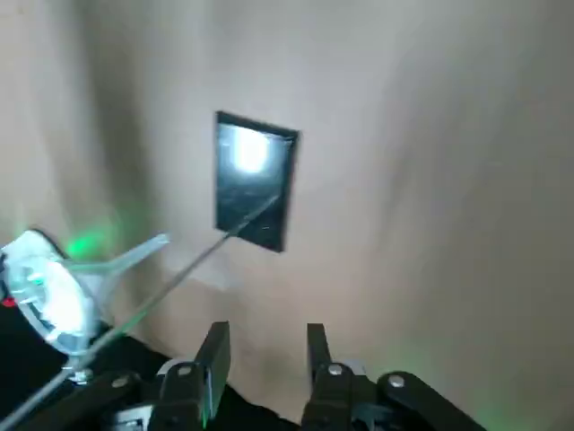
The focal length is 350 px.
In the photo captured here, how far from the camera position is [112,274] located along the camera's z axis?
375 millimetres

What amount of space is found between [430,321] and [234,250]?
13.66 inches

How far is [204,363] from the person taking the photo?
0.115 m

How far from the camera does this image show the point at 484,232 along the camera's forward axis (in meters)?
0.430

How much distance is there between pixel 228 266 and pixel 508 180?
474mm

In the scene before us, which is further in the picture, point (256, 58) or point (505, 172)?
point (256, 58)

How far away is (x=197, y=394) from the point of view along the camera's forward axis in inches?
4.12

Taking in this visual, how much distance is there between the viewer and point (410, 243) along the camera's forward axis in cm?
48.0

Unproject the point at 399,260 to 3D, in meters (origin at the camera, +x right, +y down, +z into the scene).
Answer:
(0.161, 0.063, 0.500)

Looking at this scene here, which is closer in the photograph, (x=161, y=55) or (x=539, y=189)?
(x=539, y=189)

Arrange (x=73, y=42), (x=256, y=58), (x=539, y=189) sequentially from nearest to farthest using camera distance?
(x=539, y=189) → (x=256, y=58) → (x=73, y=42)

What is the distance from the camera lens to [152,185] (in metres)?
0.650

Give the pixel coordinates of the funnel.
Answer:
(52, 300)

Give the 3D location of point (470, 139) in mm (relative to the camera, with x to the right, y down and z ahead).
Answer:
(206, -88, 391)

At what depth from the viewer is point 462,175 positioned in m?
0.412

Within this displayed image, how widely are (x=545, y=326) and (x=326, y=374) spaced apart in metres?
0.485

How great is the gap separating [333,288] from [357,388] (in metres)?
0.477

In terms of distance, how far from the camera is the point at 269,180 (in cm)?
51.2
